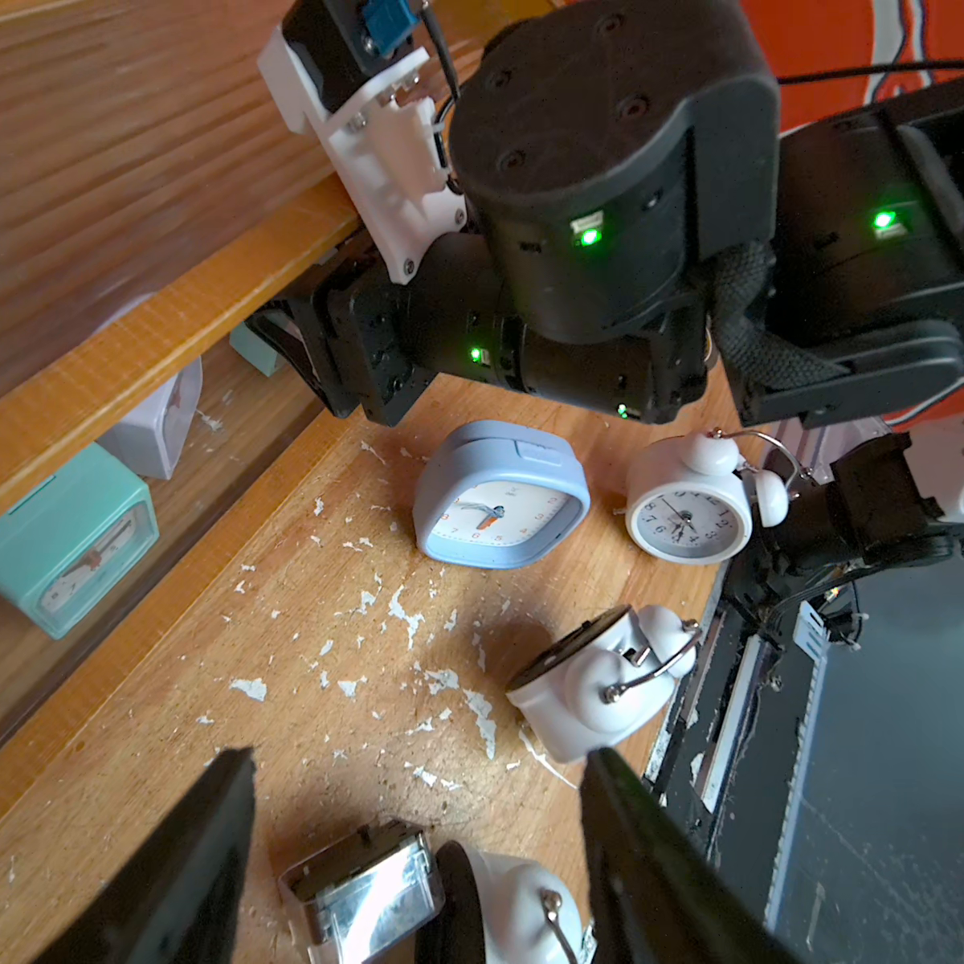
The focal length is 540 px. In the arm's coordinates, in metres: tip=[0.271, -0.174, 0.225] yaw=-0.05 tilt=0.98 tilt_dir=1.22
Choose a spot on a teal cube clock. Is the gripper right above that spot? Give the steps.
Teal cube clock: pixel (62, 547)
Going straight down, the gripper lands at: (244, 755)
Offset right in the picture ~ -0.085 m
Offset up in the picture ~ 0.066 m
Picture right, in the arm's axes = (cos(yaw), sin(yaw)) = (cos(-0.05), sin(-0.05)) = (0.999, -0.050)
Picture up, in the arm's axes = (-sin(yaw), cos(yaw)) = (0.050, 0.999)
Move = offset right * picture right + offset up * picture up = -0.085 * (0.999, -0.050) + 0.066 * (0.050, 0.999) = (-0.082, 0.070) m
Target = tip + move = (0.271, -0.174) + (-0.082, 0.070) = (0.189, -0.104) m
Length of the move = sqrt((-0.082)**2 + 0.070**2) = 0.108 m
Lined up (within 0.02 m)? 0.108 >= 0.02, so no
